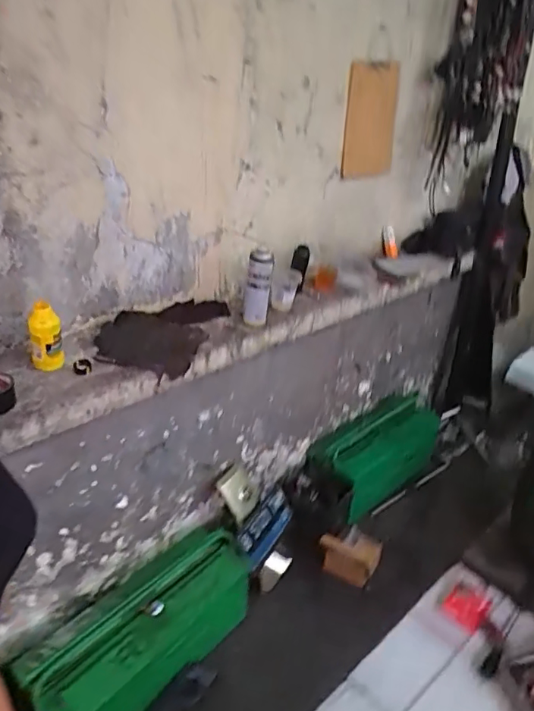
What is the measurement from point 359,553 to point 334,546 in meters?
0.079

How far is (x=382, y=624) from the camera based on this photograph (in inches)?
59.54

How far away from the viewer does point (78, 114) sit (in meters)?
1.121

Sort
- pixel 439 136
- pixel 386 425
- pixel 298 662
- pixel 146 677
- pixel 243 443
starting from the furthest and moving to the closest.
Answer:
pixel 386 425
pixel 439 136
pixel 243 443
pixel 298 662
pixel 146 677

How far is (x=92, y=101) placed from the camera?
1.146 m

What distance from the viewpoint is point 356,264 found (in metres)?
1.816

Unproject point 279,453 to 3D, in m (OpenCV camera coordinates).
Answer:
(0.041, 0.323, 1.755)

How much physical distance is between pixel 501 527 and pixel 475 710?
2.036 ft

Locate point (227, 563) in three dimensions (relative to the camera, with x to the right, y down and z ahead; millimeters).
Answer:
(-104, 555, 1423)

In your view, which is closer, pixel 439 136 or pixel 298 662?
pixel 298 662

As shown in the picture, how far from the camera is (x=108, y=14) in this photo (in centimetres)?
111.1

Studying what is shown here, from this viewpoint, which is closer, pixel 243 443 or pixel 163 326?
pixel 163 326

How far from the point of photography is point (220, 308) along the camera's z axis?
4.891ft

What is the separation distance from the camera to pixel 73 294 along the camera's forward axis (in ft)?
4.221

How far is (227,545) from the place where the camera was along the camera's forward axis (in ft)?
4.750

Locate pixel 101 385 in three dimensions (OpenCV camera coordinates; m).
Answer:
(-0.361, 0.065, 1.161)

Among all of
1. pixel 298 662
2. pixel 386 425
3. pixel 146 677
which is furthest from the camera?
pixel 386 425

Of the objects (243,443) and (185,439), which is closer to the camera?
(185,439)

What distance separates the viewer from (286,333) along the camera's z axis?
59.36 inches

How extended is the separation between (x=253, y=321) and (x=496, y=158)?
4.654 feet

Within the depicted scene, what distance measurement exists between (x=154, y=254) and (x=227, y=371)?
14.48 inches

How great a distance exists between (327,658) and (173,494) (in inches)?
23.64

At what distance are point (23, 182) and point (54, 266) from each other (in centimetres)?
20.5
